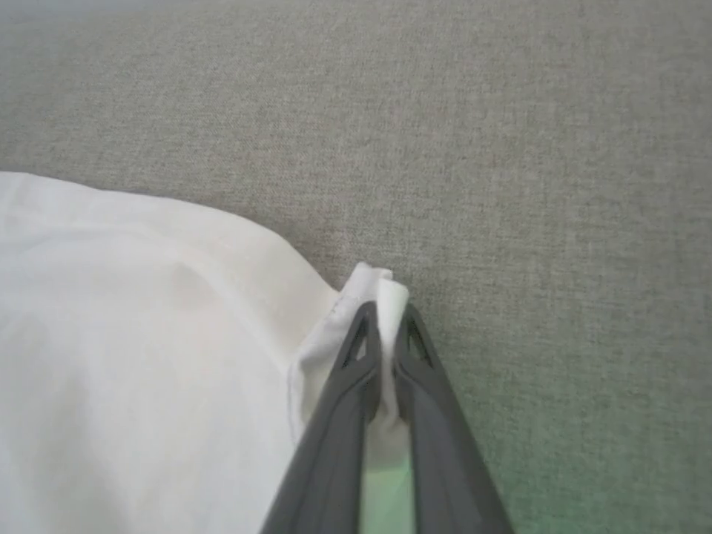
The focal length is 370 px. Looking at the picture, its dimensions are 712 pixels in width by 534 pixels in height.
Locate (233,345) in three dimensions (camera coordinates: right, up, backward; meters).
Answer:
(-0.037, -0.024, -0.116)

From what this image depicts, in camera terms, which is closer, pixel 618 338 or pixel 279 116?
pixel 618 338

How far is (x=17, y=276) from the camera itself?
0.140m

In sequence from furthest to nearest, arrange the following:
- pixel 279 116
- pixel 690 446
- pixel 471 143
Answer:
pixel 279 116 > pixel 471 143 > pixel 690 446

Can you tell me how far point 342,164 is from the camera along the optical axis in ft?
0.443

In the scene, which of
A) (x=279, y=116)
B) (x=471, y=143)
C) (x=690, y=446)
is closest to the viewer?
(x=690, y=446)

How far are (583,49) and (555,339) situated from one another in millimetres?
111

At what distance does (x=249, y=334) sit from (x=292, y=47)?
0.126 meters

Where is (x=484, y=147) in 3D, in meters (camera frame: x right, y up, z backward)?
(0.045, 0.042, -0.124)

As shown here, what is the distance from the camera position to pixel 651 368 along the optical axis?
0.307 feet

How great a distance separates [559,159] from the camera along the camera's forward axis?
11.7 centimetres

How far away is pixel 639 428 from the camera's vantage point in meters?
0.091

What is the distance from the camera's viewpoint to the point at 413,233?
12.0 cm

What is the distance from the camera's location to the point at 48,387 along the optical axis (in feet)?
0.410

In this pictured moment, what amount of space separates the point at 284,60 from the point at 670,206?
0.156 metres

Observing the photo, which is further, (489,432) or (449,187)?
(449,187)

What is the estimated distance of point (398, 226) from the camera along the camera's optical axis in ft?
0.402

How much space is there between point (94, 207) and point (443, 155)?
0.435 feet

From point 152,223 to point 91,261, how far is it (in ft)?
0.081

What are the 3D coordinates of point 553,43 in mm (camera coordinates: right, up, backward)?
(76, 87, -134)

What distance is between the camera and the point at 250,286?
118 mm

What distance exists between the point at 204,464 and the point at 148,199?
0.316ft
